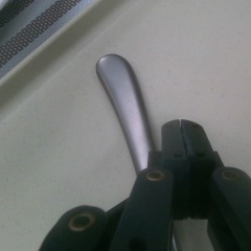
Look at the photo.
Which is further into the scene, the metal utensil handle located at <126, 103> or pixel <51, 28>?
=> Pixel <51, 28>.
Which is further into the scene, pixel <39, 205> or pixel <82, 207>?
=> Pixel <39, 205>.
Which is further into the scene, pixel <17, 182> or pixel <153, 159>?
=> Pixel <17, 182>.
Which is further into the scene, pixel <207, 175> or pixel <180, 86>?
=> Pixel <180, 86>.
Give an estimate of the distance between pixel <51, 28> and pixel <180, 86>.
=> 86mm.
